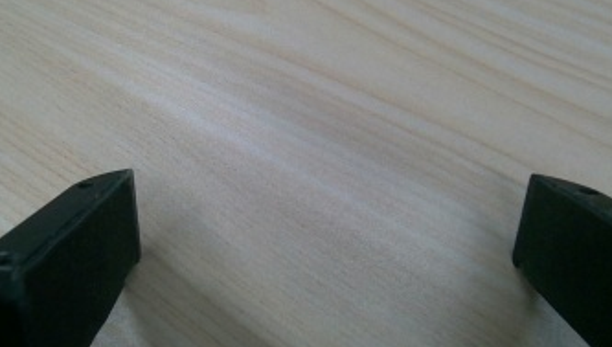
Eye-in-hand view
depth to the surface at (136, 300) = 94 millimeters
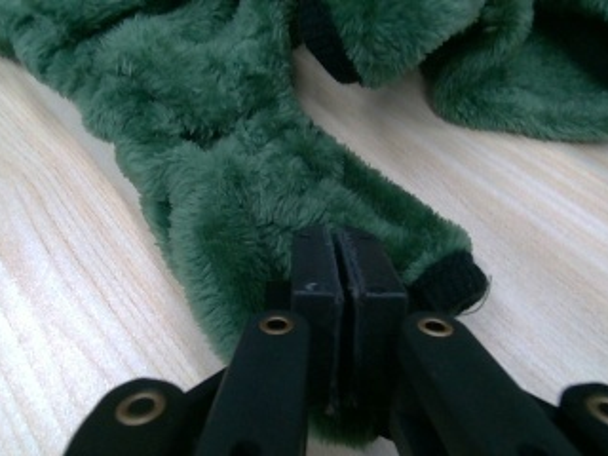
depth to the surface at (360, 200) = 105 millimeters
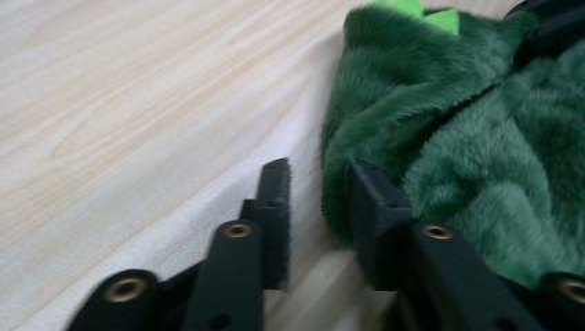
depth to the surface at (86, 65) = 149 millimeters
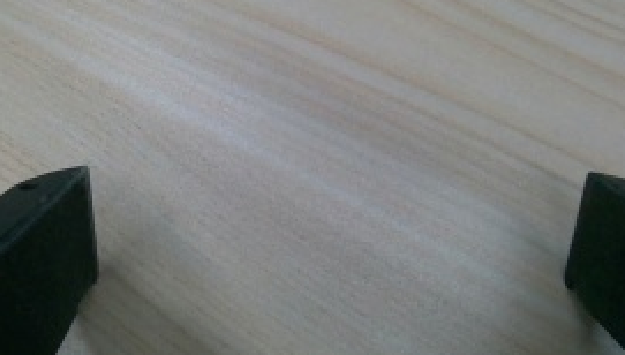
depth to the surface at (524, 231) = 108 millimeters
